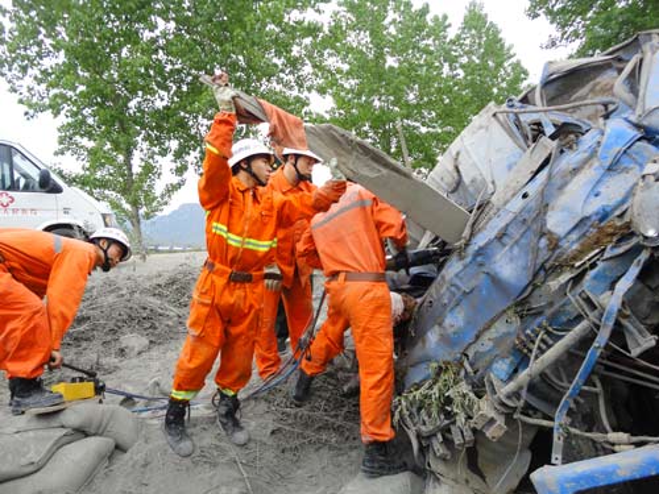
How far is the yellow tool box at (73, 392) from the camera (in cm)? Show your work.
Opposite edges: (51, 390), (95, 388)
Physical size ≈ 29.4 cm
Size in pixels = sqrt((95 - 51)^2 + (390 - 388)^2) = 44 px
Focal length ≈ 490 px
Depth = focal length * physical size / size in pixels = 490 * 29.4 / 44 = 327.4 cm
